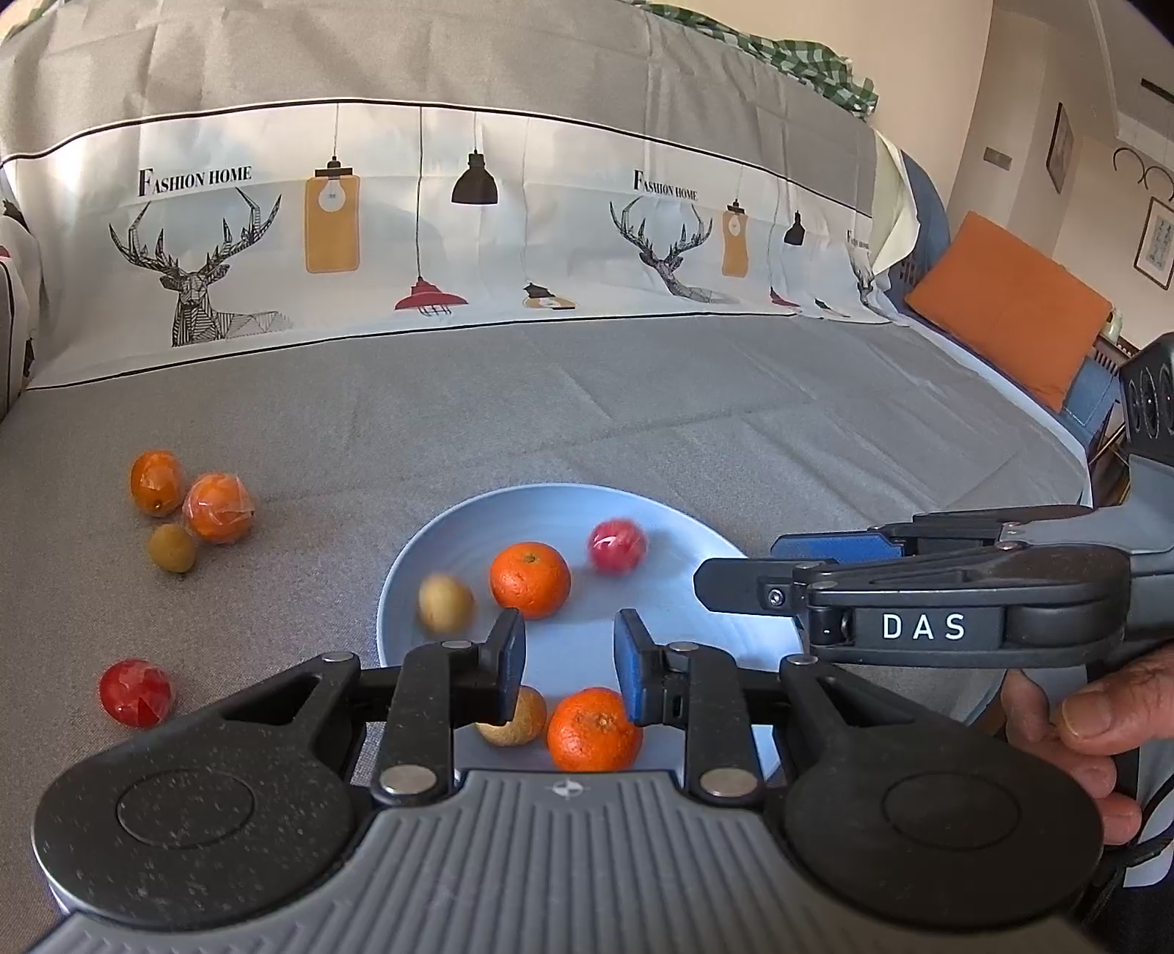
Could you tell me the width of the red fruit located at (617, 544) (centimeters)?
3.1 cm.

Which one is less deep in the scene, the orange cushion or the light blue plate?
The light blue plate.

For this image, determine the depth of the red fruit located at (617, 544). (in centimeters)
27.9 cm.

